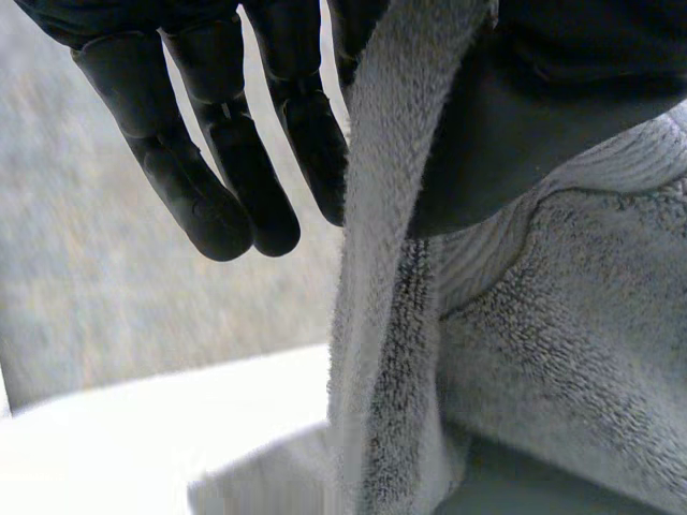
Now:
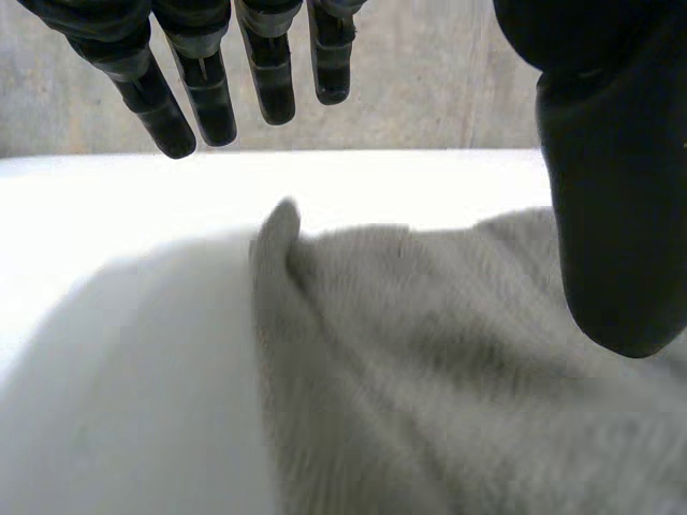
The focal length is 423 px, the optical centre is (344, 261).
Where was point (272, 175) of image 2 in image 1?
[252, 394]
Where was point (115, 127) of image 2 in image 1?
[120, 363]
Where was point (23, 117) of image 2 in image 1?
[45, 369]
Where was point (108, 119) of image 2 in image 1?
[115, 358]
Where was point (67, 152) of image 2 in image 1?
[79, 391]
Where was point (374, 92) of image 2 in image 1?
[332, 297]
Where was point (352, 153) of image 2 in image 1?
[321, 350]
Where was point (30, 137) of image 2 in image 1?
[49, 384]
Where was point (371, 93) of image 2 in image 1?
[330, 298]
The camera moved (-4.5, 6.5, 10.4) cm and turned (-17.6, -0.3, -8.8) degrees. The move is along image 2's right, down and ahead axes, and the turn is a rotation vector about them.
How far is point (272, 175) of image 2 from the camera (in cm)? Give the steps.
In image 1: (252, 394)
Lens distortion: small
Corrected for the turn = (252, 394) rotated by (17.6, 0.3, 8.8) degrees = (249, 246)
Parallax in y = 246 − 175 = 71 px
Pixels from centre = 246 − 261 = -15 px
Depth = (focal length × move down − pixels from centre × move ahead) / parallax = (423 × 6.5 − (-15) × 10.4) / 71 = (2749.5 − (-156)) / 71 = 2905.5 / 71 = 40.9 cm
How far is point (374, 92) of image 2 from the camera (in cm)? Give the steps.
In image 1: (332, 297)
Lens distortion: small
Corrected for the turn = (332, 297) rotated by (17.6, 0.3, 8.8) degrees = (339, 164)
Parallax in y = 164 − 92 = 72 px
Pixels from centre = 164 − 261 = -97 px
Depth = (focal length × move down − pixels from centre × move ahead) / parallax = (423 × 6.5 − (-97) × 10.4) / 72 = (2749.5 − (-1008.8)) / 72 = 3758.3 / 72 = 52.2 cm
